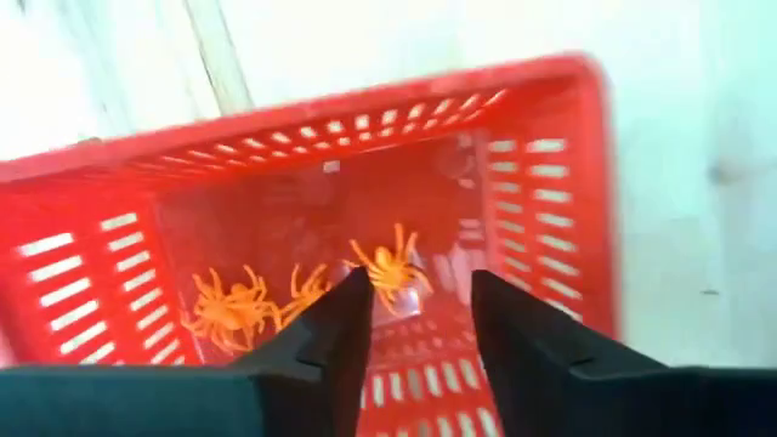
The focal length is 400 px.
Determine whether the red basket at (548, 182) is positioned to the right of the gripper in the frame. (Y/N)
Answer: Y
